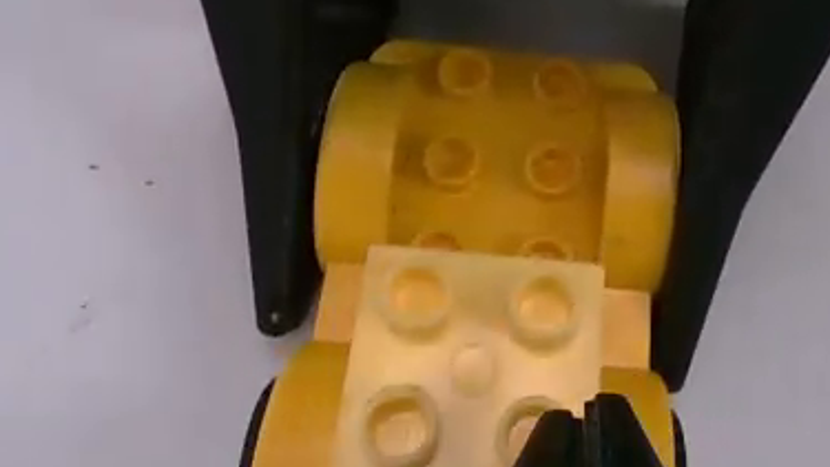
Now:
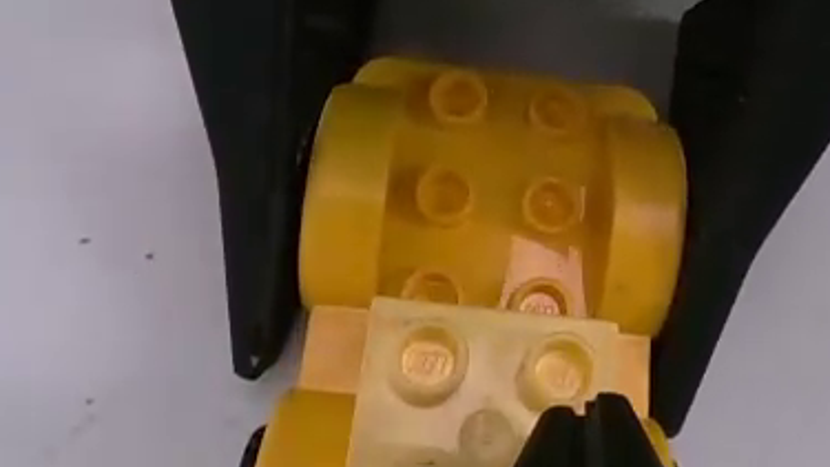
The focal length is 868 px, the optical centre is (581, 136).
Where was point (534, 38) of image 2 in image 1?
[546, 27]
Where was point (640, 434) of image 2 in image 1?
on the gripper
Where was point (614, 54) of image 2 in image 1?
[621, 40]
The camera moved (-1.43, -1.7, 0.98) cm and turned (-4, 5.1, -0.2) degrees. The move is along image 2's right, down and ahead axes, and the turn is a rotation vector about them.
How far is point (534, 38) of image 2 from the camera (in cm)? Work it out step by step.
Match in image 1: (546, 27)
Lens distortion: small
With the camera's turn undone = (546, 27) rotated by (4, -5.1, 0.2) degrees = (468, -37)
Parallax in y = -37 - 38 = -75 px
Pixels from centre = -37 - 136 = -173 px
Depth = (focal length * move down - pixels from centre * move ahead) / parallax = (868 * (-1.7) - (-173) * 0.98) / (-75) = (-1475.6 - (-169.54)) / (-75) = -1306.06 / (-75) = 17.4 cm
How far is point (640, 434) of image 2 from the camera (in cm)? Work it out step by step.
Match in image 1: it moves with the camera, so can't triangulate
Depth: about 8.3 cm
